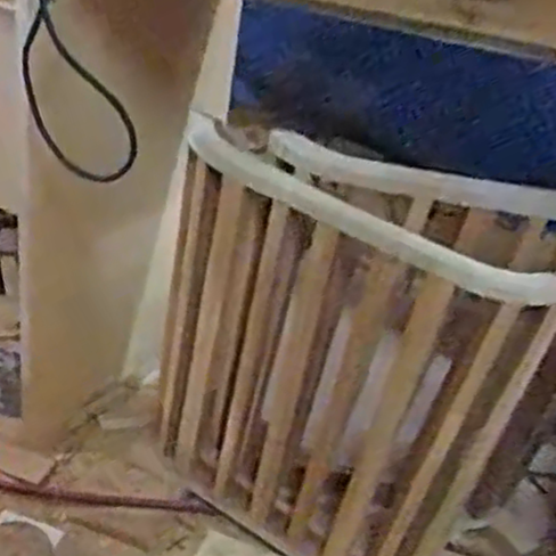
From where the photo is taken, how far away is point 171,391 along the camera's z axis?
44.78 inches

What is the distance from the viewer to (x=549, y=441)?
1363 millimetres

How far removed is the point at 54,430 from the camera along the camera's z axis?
1.305 m

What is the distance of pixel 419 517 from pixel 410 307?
31.2 centimetres

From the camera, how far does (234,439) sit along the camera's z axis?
1.121 metres

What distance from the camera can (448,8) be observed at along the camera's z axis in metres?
0.758

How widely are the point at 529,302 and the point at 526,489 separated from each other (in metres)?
0.659

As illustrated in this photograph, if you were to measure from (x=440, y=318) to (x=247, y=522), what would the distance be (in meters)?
0.441

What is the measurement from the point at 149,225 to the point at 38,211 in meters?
0.215

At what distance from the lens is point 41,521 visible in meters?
1.124

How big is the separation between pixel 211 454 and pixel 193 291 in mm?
263

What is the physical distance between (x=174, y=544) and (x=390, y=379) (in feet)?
1.331

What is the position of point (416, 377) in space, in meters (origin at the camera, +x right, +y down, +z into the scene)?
(0.157, 0.118, 0.984)

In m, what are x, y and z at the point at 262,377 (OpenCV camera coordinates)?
(-0.021, 0.128, 1.061)

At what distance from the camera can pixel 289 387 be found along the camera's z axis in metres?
1.057

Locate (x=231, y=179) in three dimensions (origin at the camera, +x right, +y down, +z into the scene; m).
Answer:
(-0.051, -0.102, 0.903)

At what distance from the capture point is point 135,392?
4.395 ft

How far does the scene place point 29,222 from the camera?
111.7 centimetres
